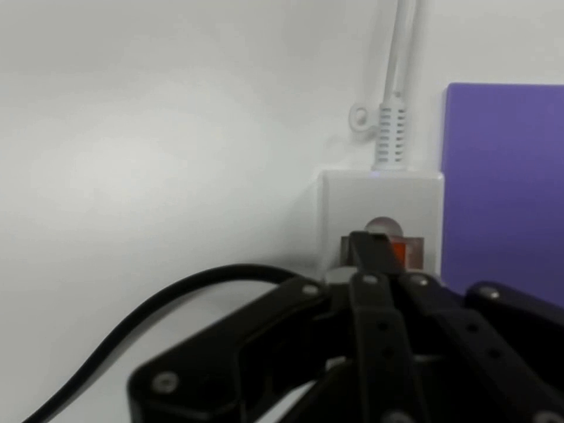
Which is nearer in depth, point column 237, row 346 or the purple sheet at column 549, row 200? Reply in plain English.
In the depth comparison of point column 237, row 346 and the purple sheet at column 549, row 200, the closer one is point column 237, row 346.
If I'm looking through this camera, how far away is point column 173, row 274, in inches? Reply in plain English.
Measured from the camera, point column 173, row 274 is 8.3 inches away.
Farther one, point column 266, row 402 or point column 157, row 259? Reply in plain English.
In this photo, of point column 266, row 402 and point column 157, row 259, the more distant one is point column 157, row 259.
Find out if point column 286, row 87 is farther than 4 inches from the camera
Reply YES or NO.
YES
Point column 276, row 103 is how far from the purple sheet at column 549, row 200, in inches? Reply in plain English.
From the purple sheet at column 549, row 200 to point column 276, row 103 it is 5.4 inches.
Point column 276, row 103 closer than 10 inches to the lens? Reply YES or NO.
YES
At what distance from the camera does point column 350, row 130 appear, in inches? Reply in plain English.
Relative to the camera, point column 350, row 130 sits at a depth of 8.0 inches.
